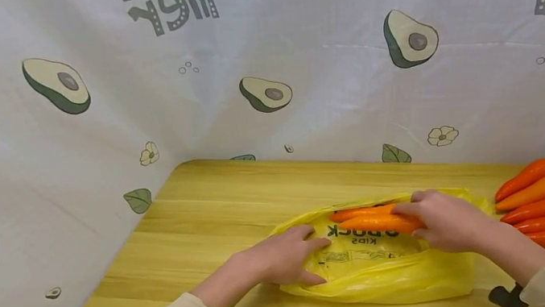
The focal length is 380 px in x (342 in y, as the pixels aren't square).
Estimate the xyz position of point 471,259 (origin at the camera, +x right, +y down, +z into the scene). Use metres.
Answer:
(0.294, 0.175, 0.520)

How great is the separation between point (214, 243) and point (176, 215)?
0.115 metres

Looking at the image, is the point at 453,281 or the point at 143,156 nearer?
the point at 453,281

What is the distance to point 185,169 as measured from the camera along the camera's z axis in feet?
2.773

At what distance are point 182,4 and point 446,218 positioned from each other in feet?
1.750

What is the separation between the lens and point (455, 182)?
665 mm

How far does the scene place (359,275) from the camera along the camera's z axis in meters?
0.530

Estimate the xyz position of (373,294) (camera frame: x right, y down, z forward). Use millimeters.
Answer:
(137, 214, 492)

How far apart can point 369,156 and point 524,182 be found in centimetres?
28.7

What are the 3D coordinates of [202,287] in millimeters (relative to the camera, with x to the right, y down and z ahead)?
(-84, 179, 458)

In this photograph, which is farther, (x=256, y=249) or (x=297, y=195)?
(x=297, y=195)

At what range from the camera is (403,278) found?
497 mm

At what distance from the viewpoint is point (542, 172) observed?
63.0 cm

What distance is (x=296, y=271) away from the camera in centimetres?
50.2

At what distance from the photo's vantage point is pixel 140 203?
73.1 centimetres

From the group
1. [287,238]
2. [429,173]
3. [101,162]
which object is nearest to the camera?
[287,238]

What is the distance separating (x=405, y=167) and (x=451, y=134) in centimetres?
11.4

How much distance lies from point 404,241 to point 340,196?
0.504ft

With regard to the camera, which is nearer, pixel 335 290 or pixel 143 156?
pixel 335 290

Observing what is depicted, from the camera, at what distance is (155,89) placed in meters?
0.703

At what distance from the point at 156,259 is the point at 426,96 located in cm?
55.5

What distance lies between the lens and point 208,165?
844mm

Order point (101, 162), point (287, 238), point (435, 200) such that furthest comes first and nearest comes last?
point (101, 162)
point (287, 238)
point (435, 200)
